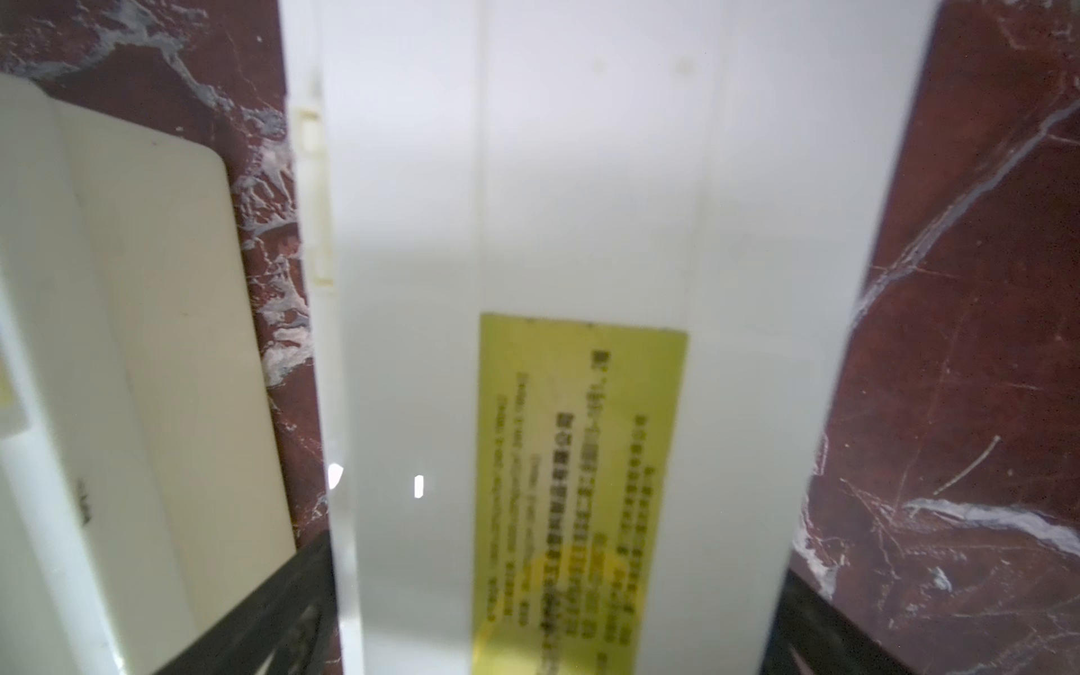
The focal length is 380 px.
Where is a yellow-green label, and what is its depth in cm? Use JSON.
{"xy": [579, 385], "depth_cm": 5.9}
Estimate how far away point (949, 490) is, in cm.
17.0
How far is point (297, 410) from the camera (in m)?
0.17
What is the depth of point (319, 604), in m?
0.09
